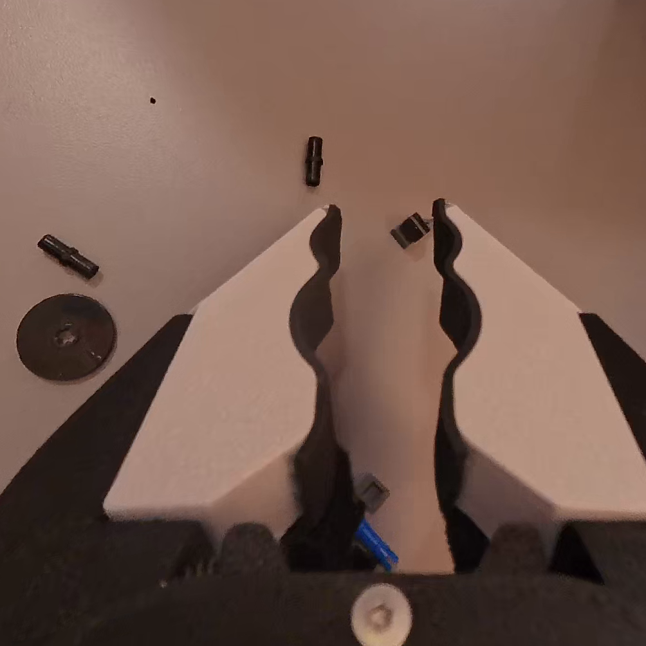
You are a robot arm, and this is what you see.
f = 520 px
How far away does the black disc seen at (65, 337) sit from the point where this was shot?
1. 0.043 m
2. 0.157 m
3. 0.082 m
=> 2
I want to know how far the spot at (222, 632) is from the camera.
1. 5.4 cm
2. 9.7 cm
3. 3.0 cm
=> 1
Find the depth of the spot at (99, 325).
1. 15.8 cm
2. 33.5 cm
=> 1
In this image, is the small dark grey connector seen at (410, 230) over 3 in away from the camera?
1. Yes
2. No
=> 1
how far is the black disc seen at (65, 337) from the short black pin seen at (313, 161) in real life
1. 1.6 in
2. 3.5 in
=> 2
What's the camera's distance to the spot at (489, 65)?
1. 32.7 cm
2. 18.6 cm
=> 2
